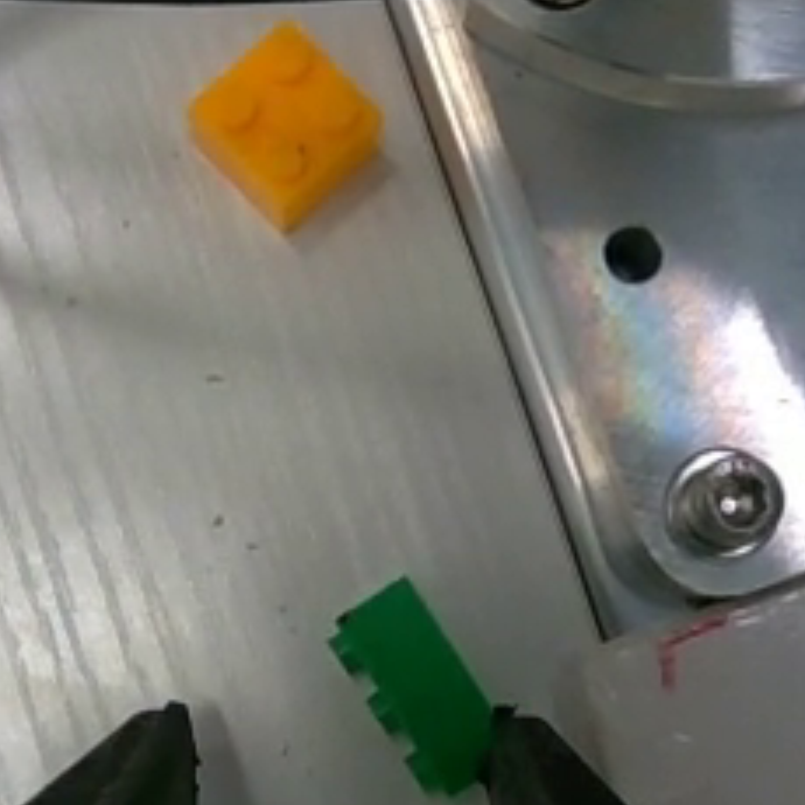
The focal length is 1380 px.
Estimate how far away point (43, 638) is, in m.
0.157
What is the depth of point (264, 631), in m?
0.158
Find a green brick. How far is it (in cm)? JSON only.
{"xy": [414, 680], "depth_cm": 15.6}
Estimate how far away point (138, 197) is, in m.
0.161
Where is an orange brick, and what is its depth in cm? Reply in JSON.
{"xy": [285, 120], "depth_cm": 15.5}
